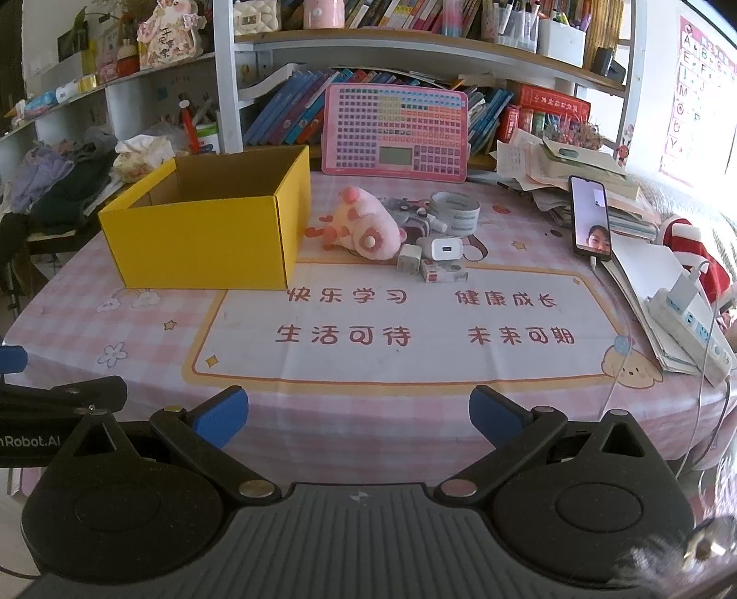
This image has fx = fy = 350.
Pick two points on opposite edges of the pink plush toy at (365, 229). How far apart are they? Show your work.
Actual size ≈ 7.6 cm
Edge pixels: (355, 253), (379, 200)
Size in the image = √((379 − 355)² + (253 − 200)²) = 58 px
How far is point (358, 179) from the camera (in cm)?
68.8
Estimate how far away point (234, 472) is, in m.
0.061
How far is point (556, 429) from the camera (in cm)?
7.1
